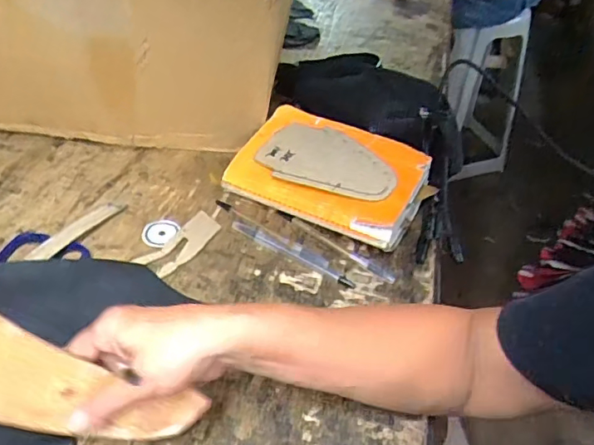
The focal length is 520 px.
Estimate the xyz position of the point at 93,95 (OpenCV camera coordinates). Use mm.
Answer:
(-239, -149, 609)

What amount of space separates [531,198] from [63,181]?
1804 mm

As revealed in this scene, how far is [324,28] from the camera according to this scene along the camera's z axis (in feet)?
3.152

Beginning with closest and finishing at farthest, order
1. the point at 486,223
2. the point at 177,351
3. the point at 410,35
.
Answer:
1. the point at 177,351
2. the point at 410,35
3. the point at 486,223

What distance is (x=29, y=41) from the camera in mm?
553

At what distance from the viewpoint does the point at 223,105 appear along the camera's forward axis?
660 mm

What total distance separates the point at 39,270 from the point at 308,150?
11.72 inches

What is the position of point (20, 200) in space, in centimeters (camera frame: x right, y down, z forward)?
(-30.5, -2.4, 57.1)

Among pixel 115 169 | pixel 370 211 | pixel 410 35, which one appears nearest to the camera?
pixel 370 211

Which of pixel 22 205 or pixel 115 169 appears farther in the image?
pixel 115 169

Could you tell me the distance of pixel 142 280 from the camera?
49.0 cm

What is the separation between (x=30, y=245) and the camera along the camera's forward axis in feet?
1.660

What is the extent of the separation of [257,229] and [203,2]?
0.793 ft

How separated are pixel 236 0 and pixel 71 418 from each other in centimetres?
41.3

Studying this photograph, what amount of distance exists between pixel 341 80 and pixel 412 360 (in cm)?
46.2

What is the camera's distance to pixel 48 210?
559mm

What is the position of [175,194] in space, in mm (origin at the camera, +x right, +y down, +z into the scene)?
(-138, -32, 591)

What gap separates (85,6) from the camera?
1.748 feet

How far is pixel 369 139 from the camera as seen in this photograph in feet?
1.960

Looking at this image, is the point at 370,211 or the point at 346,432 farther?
the point at 370,211

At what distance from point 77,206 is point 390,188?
0.340 meters

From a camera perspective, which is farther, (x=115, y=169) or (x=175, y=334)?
(x=115, y=169)

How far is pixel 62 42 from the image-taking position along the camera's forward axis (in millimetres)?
556
